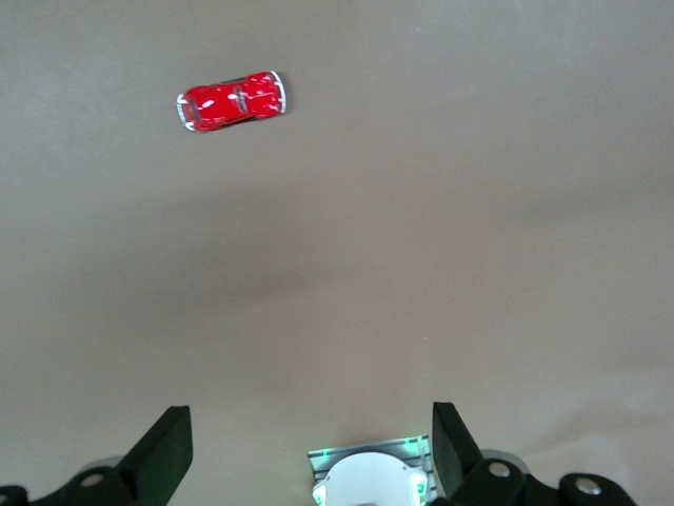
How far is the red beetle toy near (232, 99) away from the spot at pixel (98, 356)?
I get 41 cm.
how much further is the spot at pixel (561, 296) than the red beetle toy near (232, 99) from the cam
The spot at pixel (561, 296) is 11 cm farther back.
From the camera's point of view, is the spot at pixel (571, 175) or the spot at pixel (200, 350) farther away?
That's the spot at pixel (200, 350).
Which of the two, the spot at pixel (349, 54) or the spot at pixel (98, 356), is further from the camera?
The spot at pixel (98, 356), it's more distant.
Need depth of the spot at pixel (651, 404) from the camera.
61 cm from the camera.
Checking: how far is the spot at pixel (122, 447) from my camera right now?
The depth is 64 cm.
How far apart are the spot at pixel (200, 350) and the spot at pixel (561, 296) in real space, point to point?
Roughly 50 cm in a straight line.
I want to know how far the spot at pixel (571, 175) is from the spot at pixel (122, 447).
That's roughly 75 cm.
